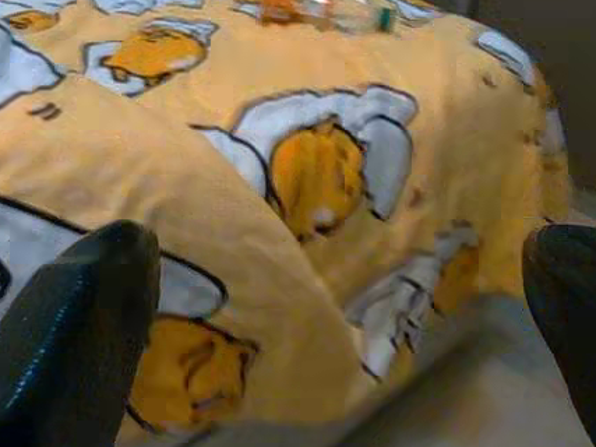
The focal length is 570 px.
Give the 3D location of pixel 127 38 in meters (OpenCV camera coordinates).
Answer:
(-0.203, -0.220, 0.671)

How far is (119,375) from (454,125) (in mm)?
704

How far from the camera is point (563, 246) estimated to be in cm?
9.1

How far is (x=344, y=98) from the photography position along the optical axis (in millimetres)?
642

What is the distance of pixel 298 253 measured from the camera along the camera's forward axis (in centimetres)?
54.4

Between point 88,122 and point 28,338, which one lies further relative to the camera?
point 88,122

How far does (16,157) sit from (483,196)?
24.73 inches

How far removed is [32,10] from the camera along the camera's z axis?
76.2 centimetres

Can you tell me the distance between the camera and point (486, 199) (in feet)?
2.734

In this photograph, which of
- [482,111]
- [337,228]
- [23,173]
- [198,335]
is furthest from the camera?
[482,111]

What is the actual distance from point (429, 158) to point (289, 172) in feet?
0.748

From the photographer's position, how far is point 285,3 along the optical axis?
754mm

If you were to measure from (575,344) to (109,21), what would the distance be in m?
0.753

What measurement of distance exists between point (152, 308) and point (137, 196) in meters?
0.362

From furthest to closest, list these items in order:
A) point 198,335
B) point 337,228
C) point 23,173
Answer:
point 337,228 > point 198,335 > point 23,173

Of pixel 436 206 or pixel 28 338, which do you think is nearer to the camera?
pixel 28 338

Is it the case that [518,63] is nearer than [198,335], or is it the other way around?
[198,335]

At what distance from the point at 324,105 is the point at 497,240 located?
403 millimetres

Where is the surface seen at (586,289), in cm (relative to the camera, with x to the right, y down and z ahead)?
(4.2, 1.0, 8.4)

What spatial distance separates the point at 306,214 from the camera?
0.587 meters

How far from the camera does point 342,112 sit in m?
0.631

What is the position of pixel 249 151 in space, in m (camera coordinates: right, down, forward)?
(-0.047, -0.068, 0.544)

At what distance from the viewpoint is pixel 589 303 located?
8.3 centimetres
